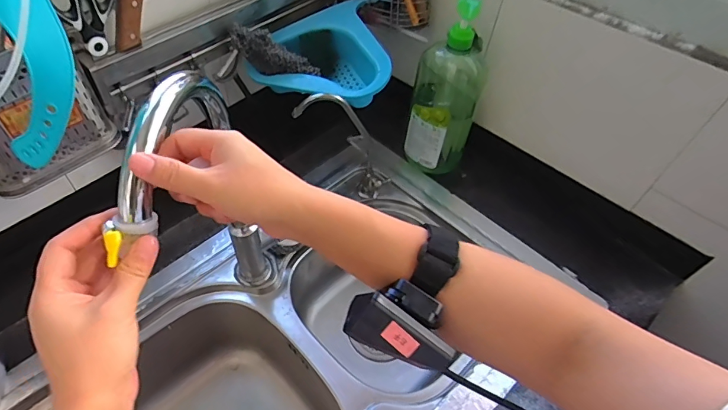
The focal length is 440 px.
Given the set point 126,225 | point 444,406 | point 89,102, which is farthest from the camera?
point 444,406

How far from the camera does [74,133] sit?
516 mm

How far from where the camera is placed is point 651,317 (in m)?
0.685

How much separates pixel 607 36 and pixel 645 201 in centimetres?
25.0

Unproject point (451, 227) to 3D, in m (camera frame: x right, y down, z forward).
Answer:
(0.146, 0.039, 0.773)

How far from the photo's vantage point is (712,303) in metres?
0.726

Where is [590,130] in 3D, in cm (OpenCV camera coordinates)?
(41.4, -13.8, 86.6)

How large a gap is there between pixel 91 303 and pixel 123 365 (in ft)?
0.143

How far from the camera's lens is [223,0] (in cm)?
68.9

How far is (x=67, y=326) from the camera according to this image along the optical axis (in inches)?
9.82

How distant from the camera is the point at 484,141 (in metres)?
0.832

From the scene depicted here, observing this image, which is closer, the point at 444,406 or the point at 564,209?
the point at 444,406

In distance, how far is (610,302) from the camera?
2.342 ft

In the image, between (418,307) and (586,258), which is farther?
(586,258)

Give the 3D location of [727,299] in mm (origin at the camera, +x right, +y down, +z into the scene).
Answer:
(530, 139, 710)

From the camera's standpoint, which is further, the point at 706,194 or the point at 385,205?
the point at 385,205

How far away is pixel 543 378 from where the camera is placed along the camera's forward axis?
30.4cm

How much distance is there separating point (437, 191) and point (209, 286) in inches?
16.82

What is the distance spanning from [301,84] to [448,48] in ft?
0.759

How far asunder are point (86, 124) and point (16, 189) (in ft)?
0.375

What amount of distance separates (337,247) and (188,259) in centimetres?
45.0

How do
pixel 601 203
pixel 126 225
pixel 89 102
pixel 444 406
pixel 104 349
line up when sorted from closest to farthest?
pixel 104 349 < pixel 126 225 < pixel 89 102 < pixel 444 406 < pixel 601 203

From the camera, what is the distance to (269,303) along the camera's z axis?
2.343ft
